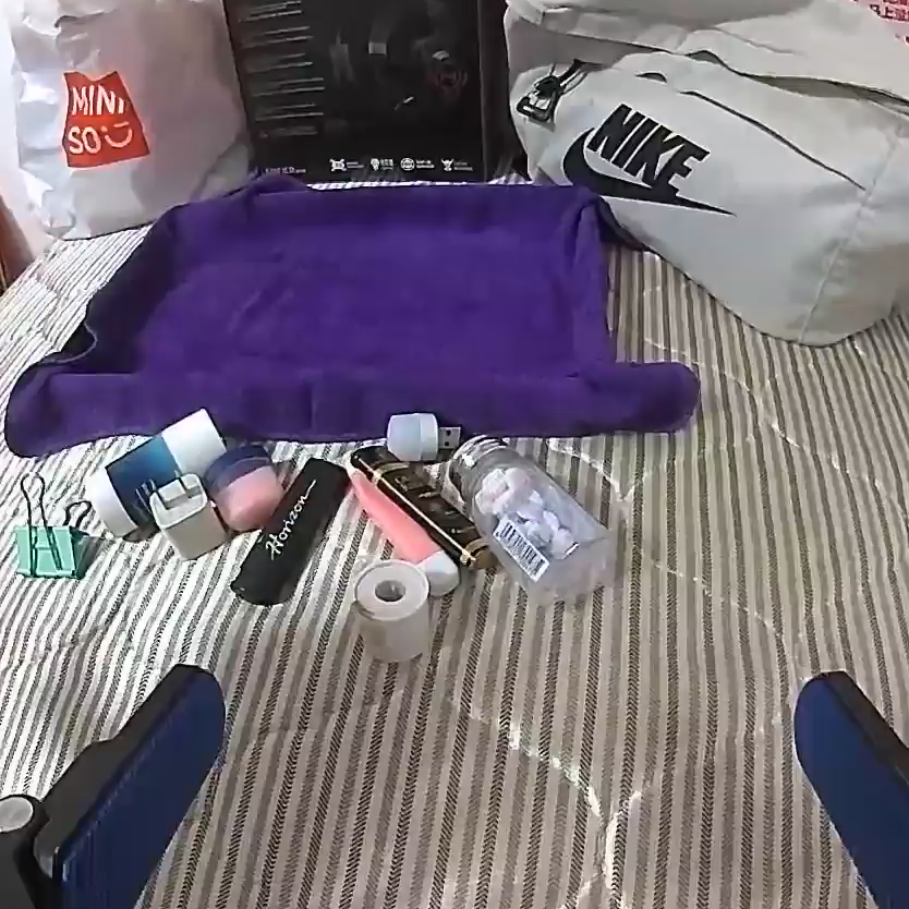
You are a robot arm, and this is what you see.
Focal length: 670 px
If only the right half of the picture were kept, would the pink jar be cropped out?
yes
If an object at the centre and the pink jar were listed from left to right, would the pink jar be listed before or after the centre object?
before
